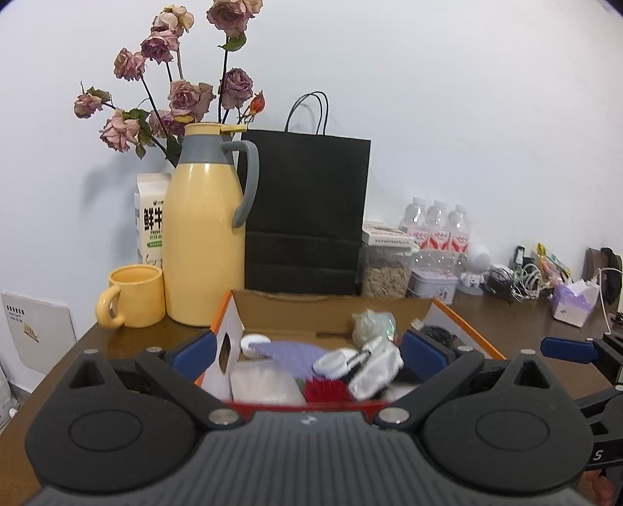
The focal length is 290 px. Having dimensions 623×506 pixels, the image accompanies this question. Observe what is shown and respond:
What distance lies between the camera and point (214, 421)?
5.7 cm

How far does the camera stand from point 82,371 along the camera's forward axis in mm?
69

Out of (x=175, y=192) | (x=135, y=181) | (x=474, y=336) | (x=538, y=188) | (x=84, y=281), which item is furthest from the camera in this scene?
(x=538, y=188)

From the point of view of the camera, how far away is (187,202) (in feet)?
1.273

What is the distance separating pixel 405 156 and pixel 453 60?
1.113 feet

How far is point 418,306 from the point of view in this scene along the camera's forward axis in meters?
0.452

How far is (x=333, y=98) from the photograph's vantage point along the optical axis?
1.970ft

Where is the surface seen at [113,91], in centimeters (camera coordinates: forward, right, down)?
(52.6, -50.8, -43.6)

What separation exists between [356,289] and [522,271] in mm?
542

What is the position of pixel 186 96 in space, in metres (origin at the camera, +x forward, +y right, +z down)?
(0.378, -0.195, -0.259)

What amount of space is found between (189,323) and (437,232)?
0.587m

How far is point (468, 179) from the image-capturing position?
683mm

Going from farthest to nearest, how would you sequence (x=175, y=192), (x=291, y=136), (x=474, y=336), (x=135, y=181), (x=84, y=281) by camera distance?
(x=84, y=281) > (x=135, y=181) > (x=291, y=136) > (x=175, y=192) > (x=474, y=336)

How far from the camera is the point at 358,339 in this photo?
0.404m

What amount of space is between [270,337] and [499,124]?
0.827 meters

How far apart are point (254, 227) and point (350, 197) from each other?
19.4 cm

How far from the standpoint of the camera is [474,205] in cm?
70.5

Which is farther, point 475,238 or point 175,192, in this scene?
point 475,238

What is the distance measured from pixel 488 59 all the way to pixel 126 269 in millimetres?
1055

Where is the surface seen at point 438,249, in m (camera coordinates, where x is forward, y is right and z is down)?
(0.671, 0.318, -0.027)

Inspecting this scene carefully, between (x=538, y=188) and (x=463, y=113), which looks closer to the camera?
(x=463, y=113)

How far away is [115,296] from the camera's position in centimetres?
36.2

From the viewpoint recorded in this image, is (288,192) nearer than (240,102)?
No
